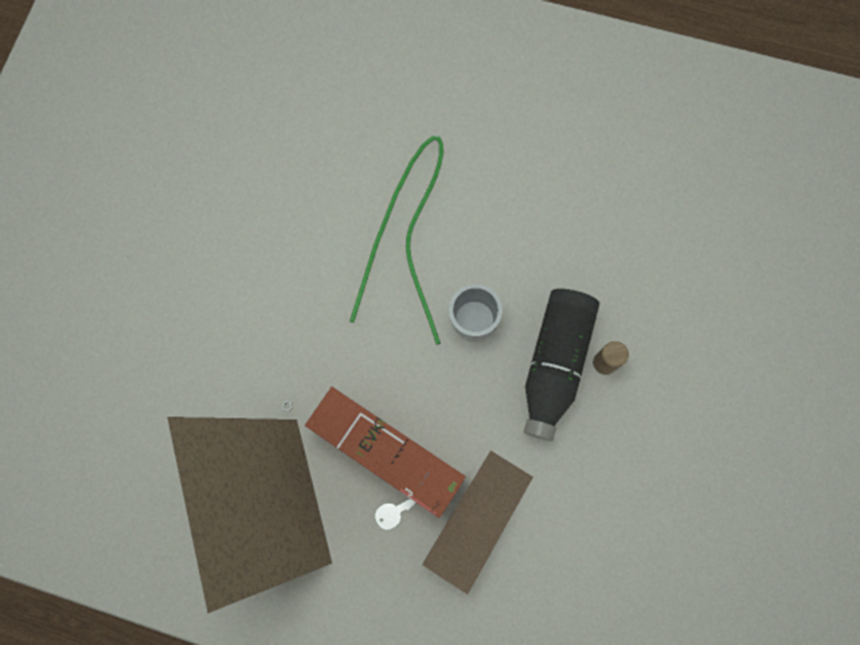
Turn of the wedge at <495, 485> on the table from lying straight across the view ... 58 degrees
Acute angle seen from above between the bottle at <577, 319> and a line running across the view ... 73 degrees
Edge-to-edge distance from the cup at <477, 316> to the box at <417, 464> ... 4.5 inches
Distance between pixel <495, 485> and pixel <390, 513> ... 4.2 inches
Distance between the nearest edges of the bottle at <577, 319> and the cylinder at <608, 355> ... 0.4 inches
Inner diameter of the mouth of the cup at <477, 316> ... 1.8 inches
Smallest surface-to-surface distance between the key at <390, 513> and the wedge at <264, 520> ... 2.1 inches
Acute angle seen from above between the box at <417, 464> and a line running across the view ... 34 degrees
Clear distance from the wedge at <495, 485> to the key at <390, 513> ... 1.4 inches
